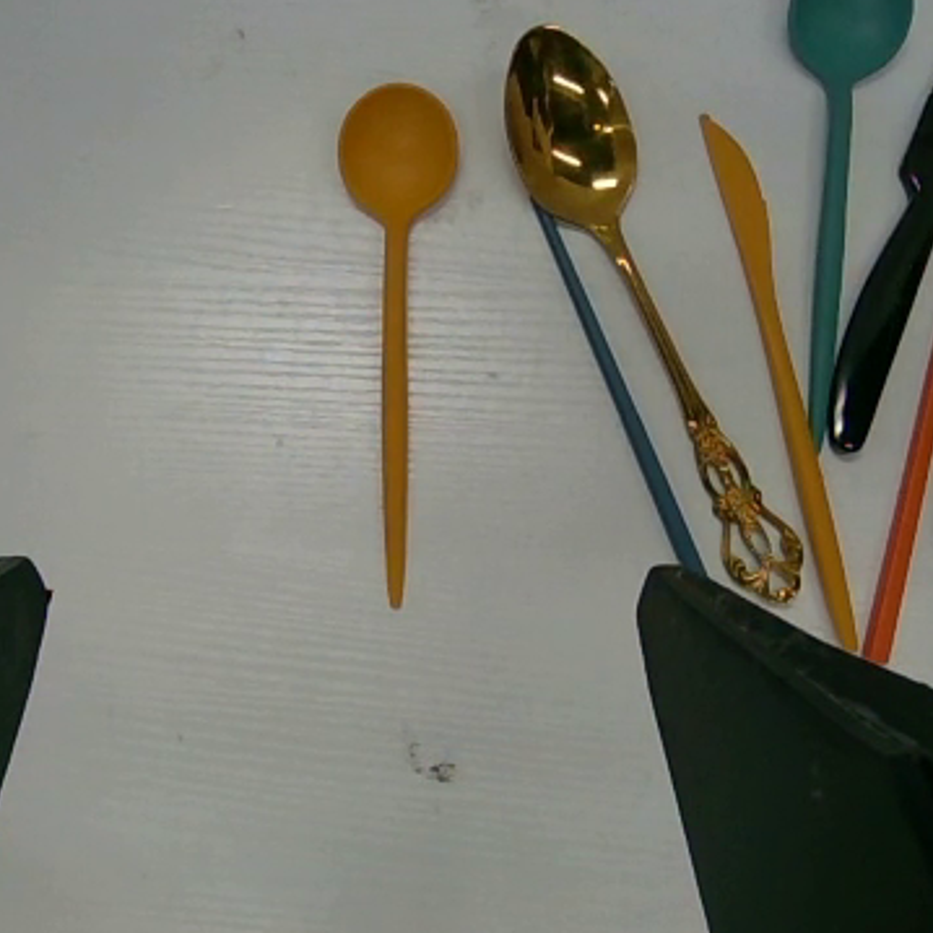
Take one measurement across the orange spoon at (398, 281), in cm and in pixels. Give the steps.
True size ≈ 17.6 cm
Edge pixels: (398, 84), (398, 606)
Size in pixels = 606 - 84 = 522 px
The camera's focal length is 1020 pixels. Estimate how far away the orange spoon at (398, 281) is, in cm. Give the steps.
Depth = focal length * true size / size in pixels = 1020 * 17.6 / 522 = 34.4 cm
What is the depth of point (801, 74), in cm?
35.5
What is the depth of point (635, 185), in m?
0.346
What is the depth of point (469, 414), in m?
0.341
